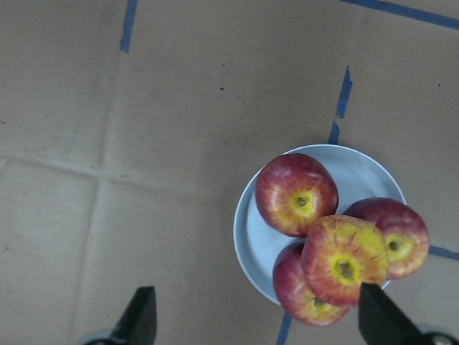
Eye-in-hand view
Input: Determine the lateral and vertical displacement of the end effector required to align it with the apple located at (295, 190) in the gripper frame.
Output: It's 4.4 cm right and 3.1 cm up in the gripper's frame.
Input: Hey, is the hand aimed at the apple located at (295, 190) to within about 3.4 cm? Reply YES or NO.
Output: NO
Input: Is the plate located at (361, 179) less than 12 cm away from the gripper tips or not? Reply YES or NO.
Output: NO
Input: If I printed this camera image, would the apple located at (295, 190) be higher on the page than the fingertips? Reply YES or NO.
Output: YES.
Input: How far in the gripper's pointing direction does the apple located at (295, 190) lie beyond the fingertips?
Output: Around 13.3 cm to go.
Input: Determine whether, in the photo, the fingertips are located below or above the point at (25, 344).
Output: In the photo, the fingertips are above the point at (25, 344).
